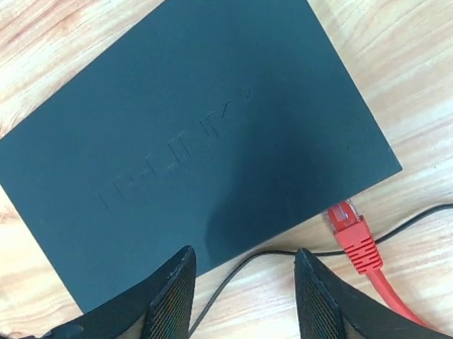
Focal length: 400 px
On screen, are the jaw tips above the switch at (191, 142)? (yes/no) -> no
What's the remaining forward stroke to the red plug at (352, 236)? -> 1.3 centimeters
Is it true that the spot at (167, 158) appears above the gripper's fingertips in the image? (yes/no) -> yes
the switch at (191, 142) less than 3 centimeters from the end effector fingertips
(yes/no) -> no
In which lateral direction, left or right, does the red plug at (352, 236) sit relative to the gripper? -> right
